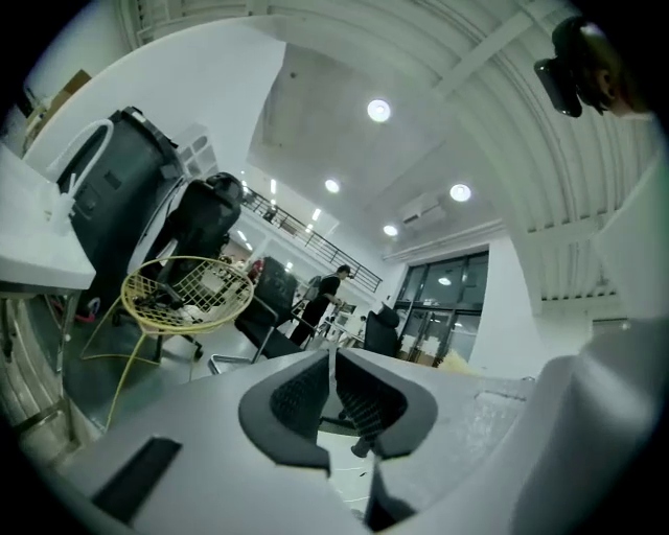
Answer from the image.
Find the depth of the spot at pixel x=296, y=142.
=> Estimated at 455.6 centimeters.
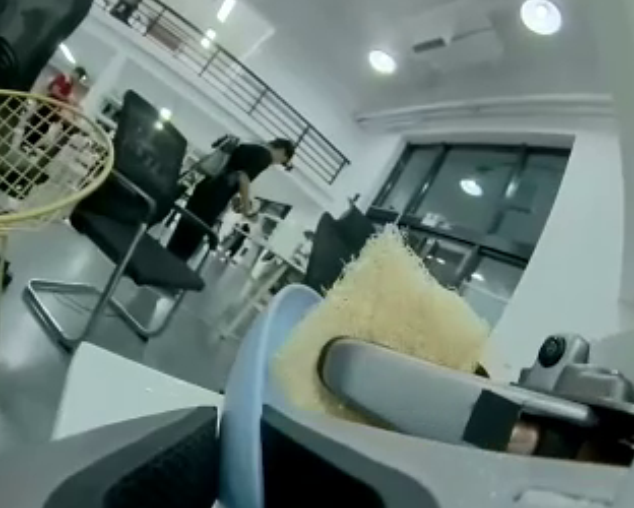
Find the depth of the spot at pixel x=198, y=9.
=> Estimated at 437.4 centimeters.
